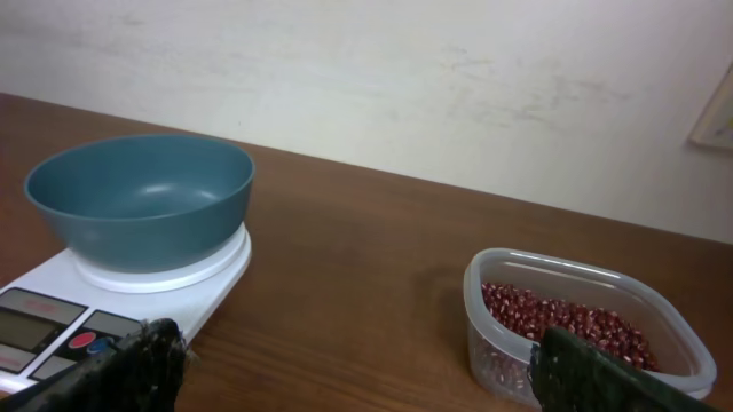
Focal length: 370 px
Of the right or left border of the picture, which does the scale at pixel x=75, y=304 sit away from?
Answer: Right
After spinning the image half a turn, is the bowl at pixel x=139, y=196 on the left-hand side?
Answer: No
